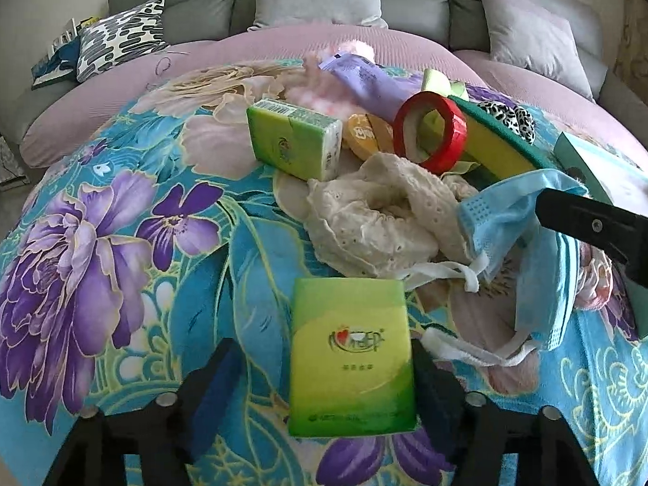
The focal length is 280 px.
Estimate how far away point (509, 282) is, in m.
0.138
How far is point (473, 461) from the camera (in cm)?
5.0
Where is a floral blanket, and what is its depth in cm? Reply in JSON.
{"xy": [156, 245], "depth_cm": 15.3}
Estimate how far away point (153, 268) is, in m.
0.144
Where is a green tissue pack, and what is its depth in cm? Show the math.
Pixel: (351, 345)
Opposite edges: (290, 357), (411, 357)
Apparent size = 411 - 290 = 121 px
Physical size: about 4.5 cm
Distance from the camera = focal length * physical size / apparent size = 280 * 4.5 / 121 = 10.4 cm
